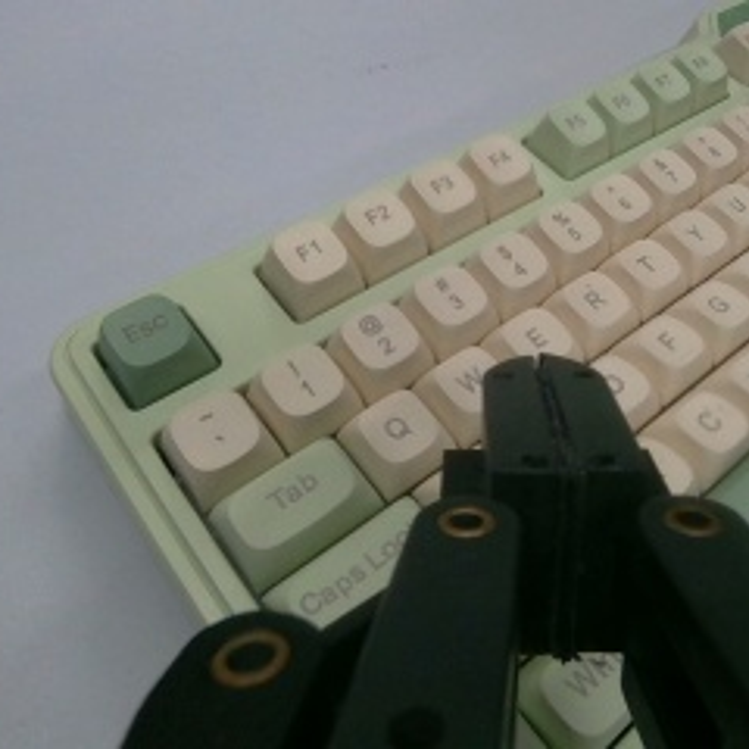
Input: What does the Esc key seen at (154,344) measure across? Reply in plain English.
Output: The Esc key seen at (154,344) measures 2.0 centimetres across.
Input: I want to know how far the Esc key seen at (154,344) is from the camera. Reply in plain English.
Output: The Esc key seen at (154,344) sits 13.3 centimetres from the camera.
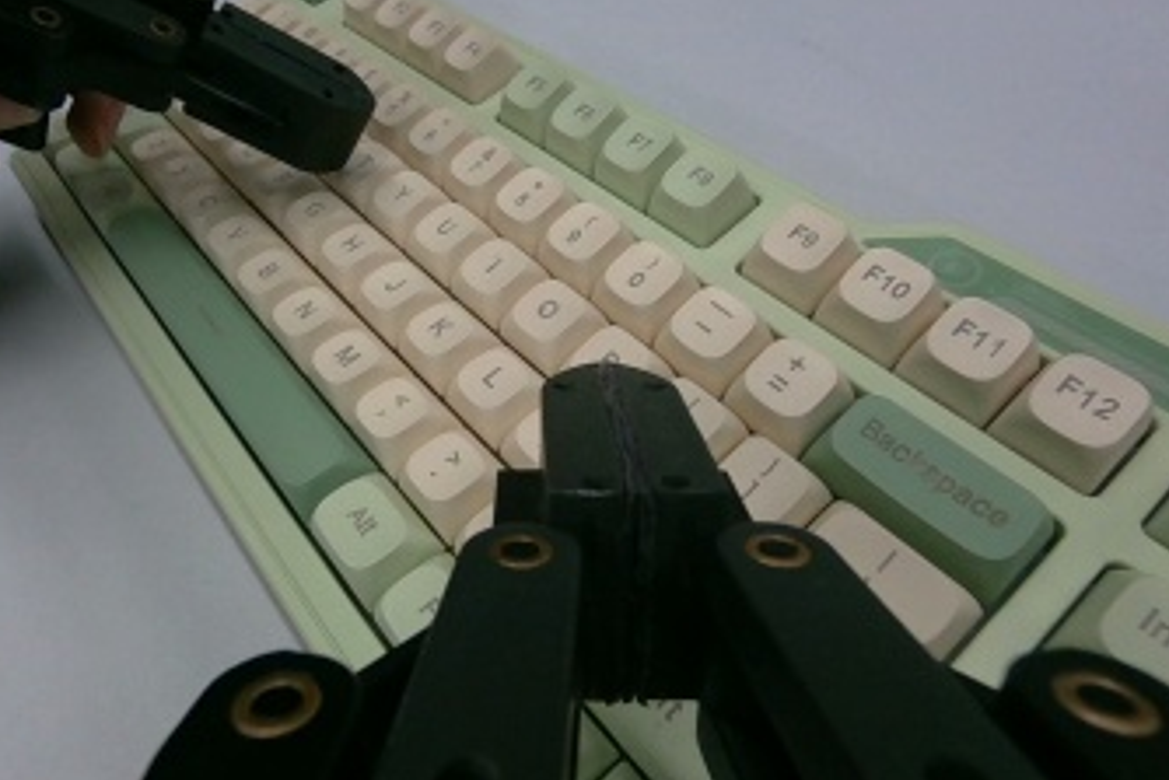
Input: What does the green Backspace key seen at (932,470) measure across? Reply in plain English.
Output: The green Backspace key seen at (932,470) measures 1.7 centimetres across.
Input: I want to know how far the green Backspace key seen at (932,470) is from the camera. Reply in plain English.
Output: The green Backspace key seen at (932,470) sits 12.3 centimetres from the camera.
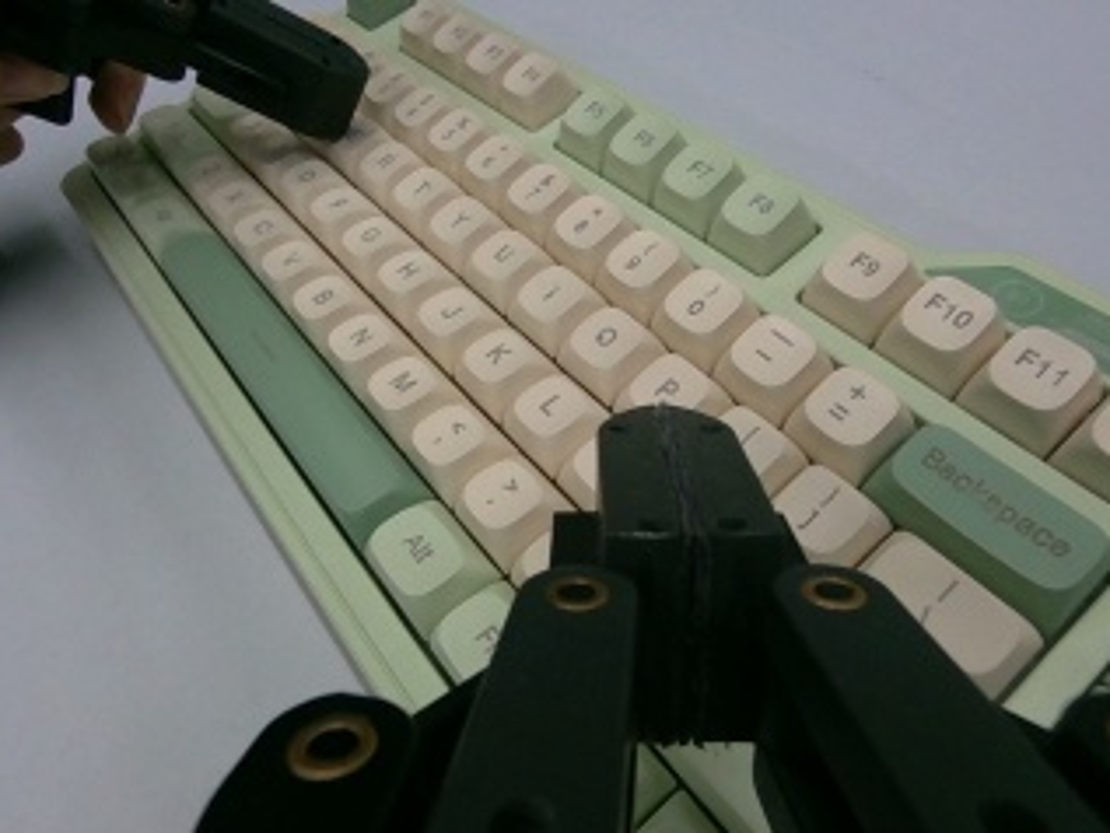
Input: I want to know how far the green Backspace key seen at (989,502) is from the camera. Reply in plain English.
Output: The green Backspace key seen at (989,502) sits 12.2 centimetres from the camera.
